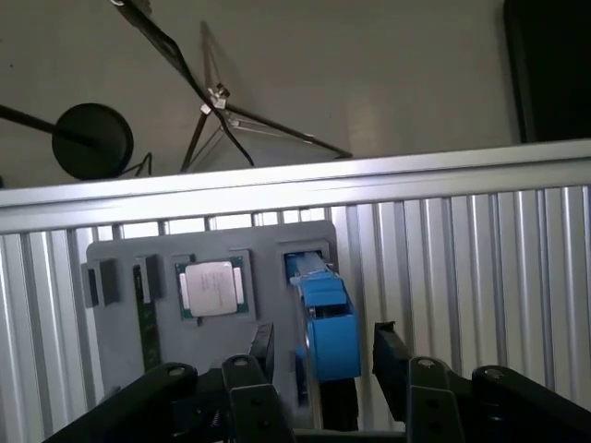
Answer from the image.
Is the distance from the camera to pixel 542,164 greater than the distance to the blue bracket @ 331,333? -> yep
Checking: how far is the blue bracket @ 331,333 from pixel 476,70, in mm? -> Somewhere around 1274 mm.
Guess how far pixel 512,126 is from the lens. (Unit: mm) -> 1155 mm from the camera.
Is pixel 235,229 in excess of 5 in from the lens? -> yep
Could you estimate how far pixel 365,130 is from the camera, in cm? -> About 115.4 cm.
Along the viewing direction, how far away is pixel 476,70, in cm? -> Depth: 115.7 cm.
